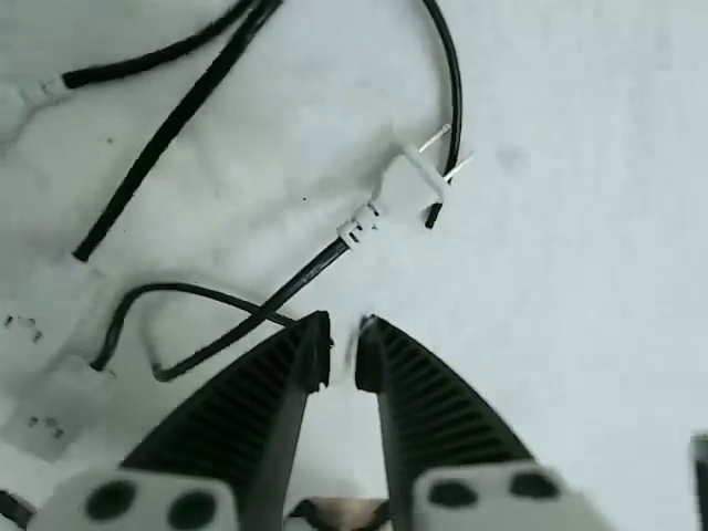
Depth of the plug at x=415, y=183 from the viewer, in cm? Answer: 17.8
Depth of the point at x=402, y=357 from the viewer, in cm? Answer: 11.6
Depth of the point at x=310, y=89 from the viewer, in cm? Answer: 16.5
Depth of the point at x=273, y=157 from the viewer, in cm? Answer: 17.7
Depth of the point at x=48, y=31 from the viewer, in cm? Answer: 15.7
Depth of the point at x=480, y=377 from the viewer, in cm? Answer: 22.5
